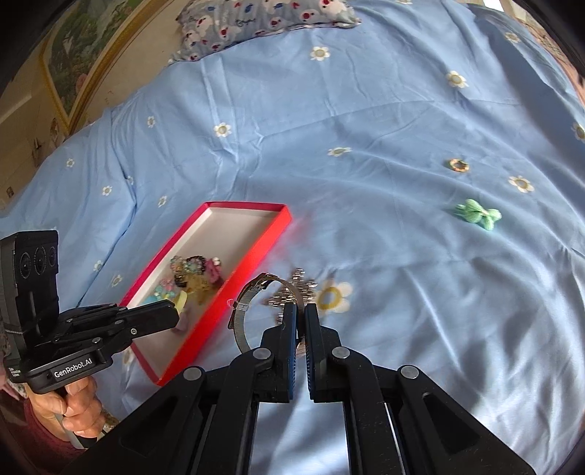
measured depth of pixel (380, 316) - 18 centimeters
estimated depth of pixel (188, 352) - 20 centimeters
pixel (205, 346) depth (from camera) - 22 centimeters
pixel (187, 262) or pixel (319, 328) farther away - pixel (187, 262)
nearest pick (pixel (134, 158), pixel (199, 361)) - pixel (199, 361)
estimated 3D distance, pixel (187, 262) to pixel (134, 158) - 68 centimeters
